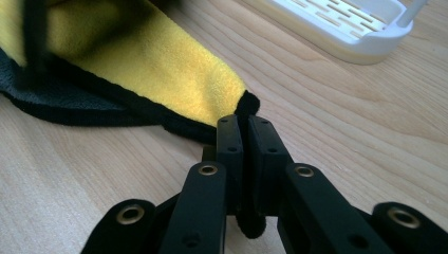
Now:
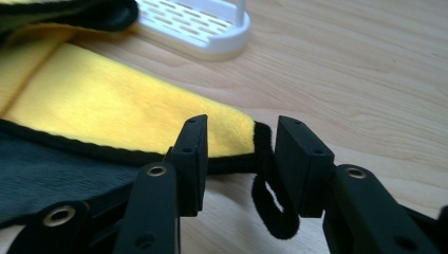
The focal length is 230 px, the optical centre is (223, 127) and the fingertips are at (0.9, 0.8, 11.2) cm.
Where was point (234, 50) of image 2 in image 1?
[383, 54]
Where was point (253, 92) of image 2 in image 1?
[405, 113]
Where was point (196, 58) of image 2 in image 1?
[330, 55]
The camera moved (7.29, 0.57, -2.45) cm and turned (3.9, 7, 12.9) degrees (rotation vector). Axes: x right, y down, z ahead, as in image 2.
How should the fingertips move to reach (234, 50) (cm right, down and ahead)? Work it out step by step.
In image 1: (383, 54)
Lens distortion: small
With the camera's turn undone = (383, 54) rotated by (-3.9, -7, -12.9) degrees = (325, 47)
Shift in x = 325 - 234 = 91 px
Pixels from centre = 325 - 223 = 102 px
Depth = (focal length · move right - pixels from centre · move ahead) / shift = (230 · 7.29 - 102 · (-2.45)) / 91 = (1676.7 - (-249.9)) / 91 = 1926.6 / 91 = 21.2 cm
Right of the camera = (x - centre x) · depth / focal length = (234 - 223) · 21.2 / 230 = 1.0 cm
Down from the camera = (y - centre y) · depth / focal length = (50 - 127) · 21.2 / 230 = -7.1 cm
From the fingertips = (right, down, depth) - fingertips = (1.0, -7.1, 21.2) - (0.9, 0.8, 11.2) = (0.1, -7.9, 10.0) cm
Between the fingers? no
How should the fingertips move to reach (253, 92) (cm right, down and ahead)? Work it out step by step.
In image 1: (405, 113)
Lens distortion: small
With the camera's turn undone = (405, 113) rotated by (-3.9, -7, -12.9) degrees = (357, 95)
Shift in x = 357 - 253 = 104 px
Pixels from centre = 357 - 223 = 134 px
Depth = (focal length · move right - pixels from centre · move ahead) / shift = (230 · 7.29 - 134 · (-2.45)) / 104 = (1676.7 - (-328.3)) / 104 = 2005 / 104 = 19.3 cm
Right of the camera = (x - centre x) · depth / focal length = (253 - 223) · 19.3 / 230 = 2.5 cm
Down from the camera = (y - centre y) · depth / focal length = (92 - 127) · 19.3 / 230 = -2.9 cm
From the fingertips = (right, down, depth) - fingertips = (2.5, -2.9, 19.3) - (0.9, 0.8, 11.2) = (1.6, -3.7, 8.1) cm
Between the fingers? no
